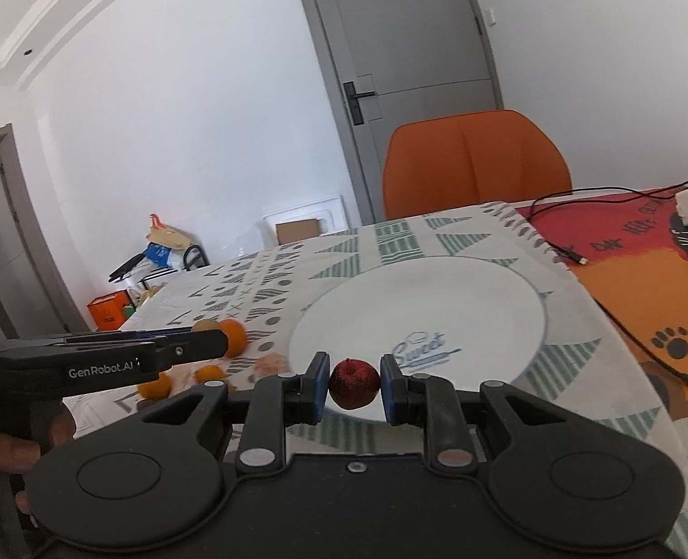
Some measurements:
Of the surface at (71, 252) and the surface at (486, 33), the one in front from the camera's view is the surface at (486, 33).
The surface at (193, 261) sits one hundred eighty-nine centimetres from the camera.
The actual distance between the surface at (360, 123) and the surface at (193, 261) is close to one hundred twenty-four centimetres.
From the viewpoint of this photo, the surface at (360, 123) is one hundred fifty-seven centimetres away.
